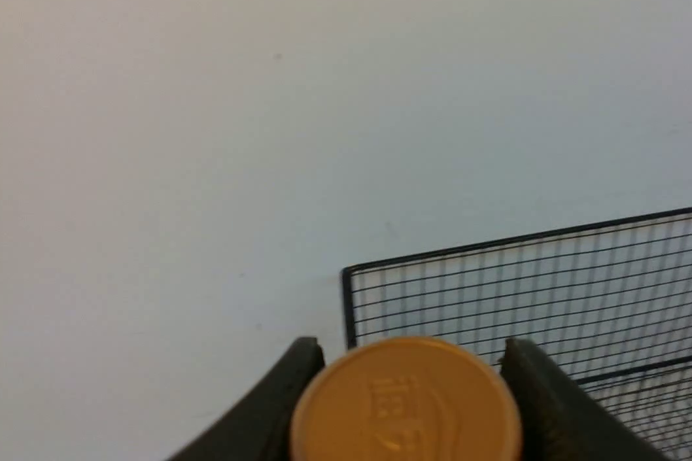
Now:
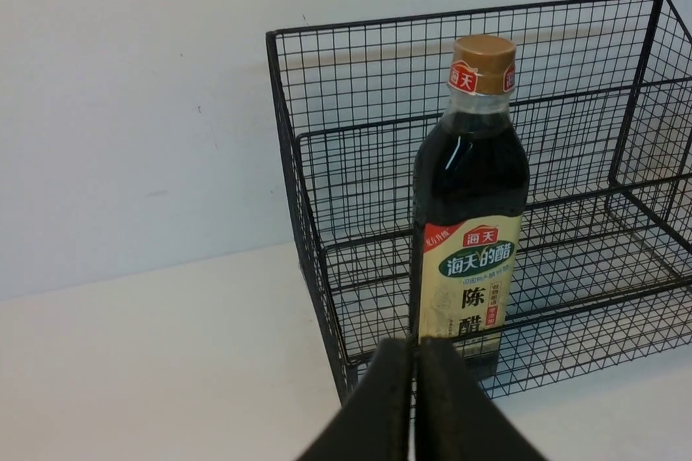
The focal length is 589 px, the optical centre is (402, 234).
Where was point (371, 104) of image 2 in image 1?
[465, 330]
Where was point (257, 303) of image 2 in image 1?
out of view
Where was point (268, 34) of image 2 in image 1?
[345, 270]
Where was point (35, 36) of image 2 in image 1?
[73, 291]
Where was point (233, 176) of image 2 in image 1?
hidden
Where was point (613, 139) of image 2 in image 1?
out of view
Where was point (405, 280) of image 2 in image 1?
out of view
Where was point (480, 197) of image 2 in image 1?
out of view
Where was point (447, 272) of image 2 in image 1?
out of view
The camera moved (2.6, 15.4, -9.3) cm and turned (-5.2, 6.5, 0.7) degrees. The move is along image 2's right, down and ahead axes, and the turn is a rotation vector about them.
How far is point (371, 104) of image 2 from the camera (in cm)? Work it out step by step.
Same point in image 1: (465, 330)
Lens distortion: small
Corrected for the turn = (465, 330) rotated by (5.2, -6.5, -0.7) degrees = (398, 275)
Shift in y = 275 - 104 = 171 px
Pixels from centre = 275 - 234 = 41 px
Depth = (focal length * move down - pixels from centre * move ahead) / shift = (589 * 15.4 - 41 * (-9.3)) / 171 = (9070.6 - (-381.3)) / 171 = 9451.9 / 171 = 55.3 cm
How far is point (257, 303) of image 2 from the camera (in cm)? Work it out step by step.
Same point in image 1: out of view, so can't triangulate
Estimated depth ~ 56.2 cm
